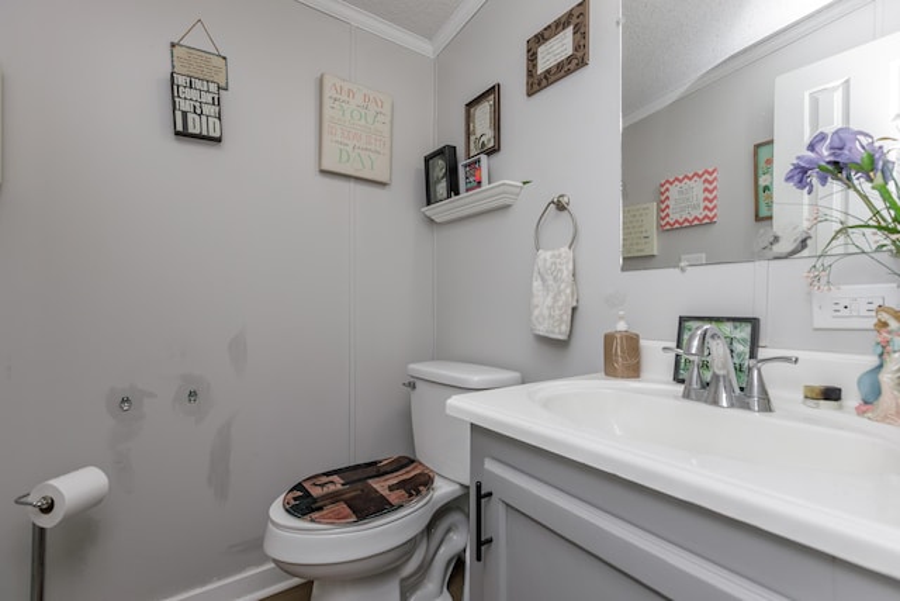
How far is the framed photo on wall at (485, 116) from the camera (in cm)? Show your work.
Edges: (490, 86), (489, 155)
Real span: about 26.3 cm
Span in the image = sqrt((490 - 489)^2 + (155 - 86)^2) = 69 px
Focal length: about 410 px
Distance = focal length * real span / span in the image = 410 * 26.3 / 69 = 156.3 cm
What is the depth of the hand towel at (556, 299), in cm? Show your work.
Edges: (558, 248), (554, 339)
Real span: about 27.6 cm
Span in the image = sqrt((558 - 554)^2 + (339 - 248)^2) = 91 px
Distance = focal length * real span / span in the image = 410 * 27.6 / 91 = 124.4 cm
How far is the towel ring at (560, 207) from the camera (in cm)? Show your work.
Edges: (567, 195), (567, 248)
Real span: about 16.2 cm
Span in the image = 248 - 195 = 53 px
Distance = focal length * real span / span in the image = 410 * 16.2 / 53 = 125.3 cm
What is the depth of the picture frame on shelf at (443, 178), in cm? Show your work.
Edges: (440, 147), (442, 200)
Real span: about 22.6 cm
Span in the image = sqrt((442 - 440)^2 + (200 - 147)^2) = 53 px
Distance = focal length * real span / span in the image = 410 * 22.6 / 53 = 174.8 cm
